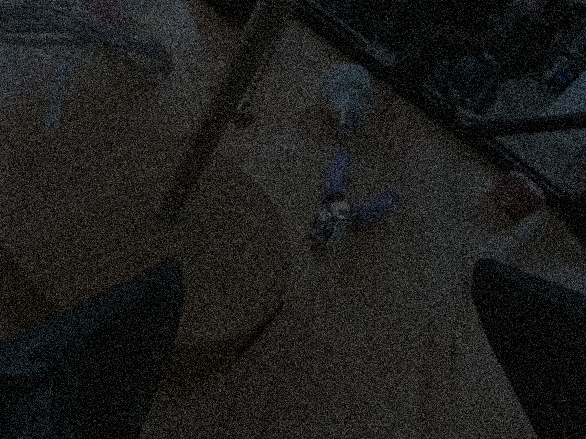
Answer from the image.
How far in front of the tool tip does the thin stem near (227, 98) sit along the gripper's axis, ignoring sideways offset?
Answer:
It's 7.6 cm.
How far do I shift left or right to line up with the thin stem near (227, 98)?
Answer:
Should be 3.7 cm to the left.
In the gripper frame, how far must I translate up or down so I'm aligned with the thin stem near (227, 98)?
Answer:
Looks like 3.8 cm up.
